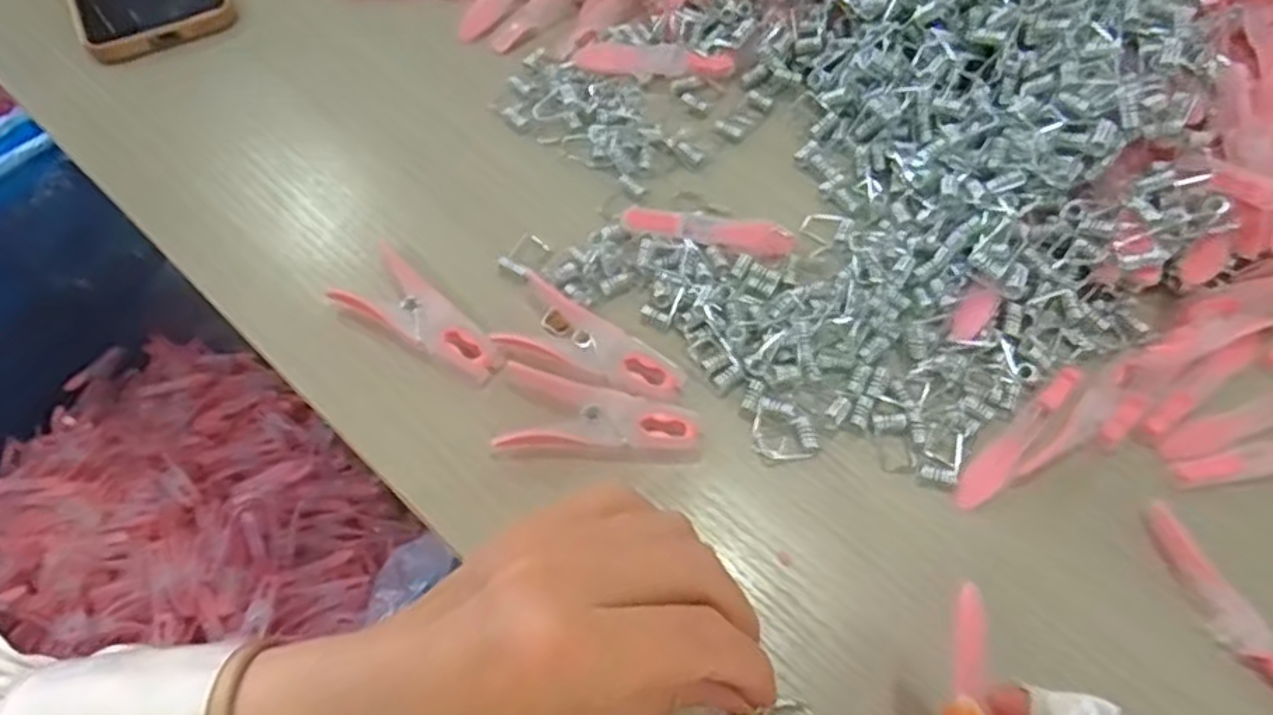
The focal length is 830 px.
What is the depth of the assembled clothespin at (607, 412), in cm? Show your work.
Opposite edges: (512, 383), (693, 414)
Real span ≈ 7.2 cm
Span in the image = √((693 − 512)² + (414 − 383)²) = 184 px
Depth = focal length × real span / span in the image = 830 × 7.2 / 184 = 32.5 cm
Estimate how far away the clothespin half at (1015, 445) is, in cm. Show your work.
Opposite edges: (1084, 376), (956, 505)
Real span ≈ 7.1 cm
Span in the image = √((1084 − 956)² + (505 − 376)²) = 182 px
Depth = focal length × real span / span in the image = 830 × 7.1 / 182 = 32.4 cm
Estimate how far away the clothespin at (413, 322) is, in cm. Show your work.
Opposite edges: (379, 250), (503, 362)
Real span ≈ 6.9 cm
Span in the image = √((503 − 379)² + (362 − 250)²) = 167 px
Depth = focal length × real span / span in the image = 830 × 6.9 / 167 = 34.3 cm
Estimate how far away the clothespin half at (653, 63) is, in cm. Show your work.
Opposite edges: (571, 58), (736, 66)
Real span ≈ 8.3 cm
Span in the image = √((736 − 571)² + (66 − 58)²) = 165 px
Depth = focal length × real span / span in the image = 830 × 8.3 / 165 = 41.8 cm
